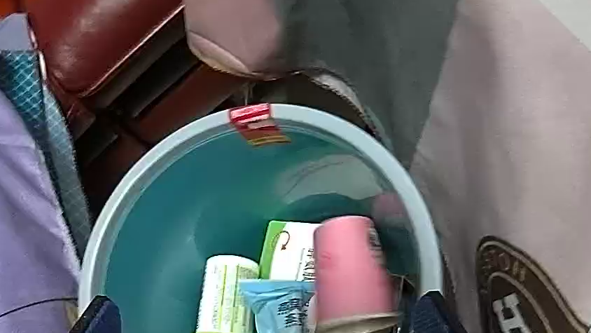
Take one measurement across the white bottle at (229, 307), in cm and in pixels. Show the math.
Real size ≈ 4.5 cm
Opposite edges: (199, 303), (249, 311)
Apparent size = √((249 - 199)² + (311 - 303)²) = 51 px
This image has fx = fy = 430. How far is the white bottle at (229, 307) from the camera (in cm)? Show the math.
Distance from the camera = focal length × real size / apparent size = 430 × 4.5 / 51 = 37.9 cm
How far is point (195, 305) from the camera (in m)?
0.389
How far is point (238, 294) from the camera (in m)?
0.368
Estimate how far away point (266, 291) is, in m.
0.350
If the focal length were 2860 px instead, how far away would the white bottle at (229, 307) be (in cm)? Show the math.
Distance from the camera = focal length × real size / apparent size = 2860 × 4.5 / 51 = 252.4 cm
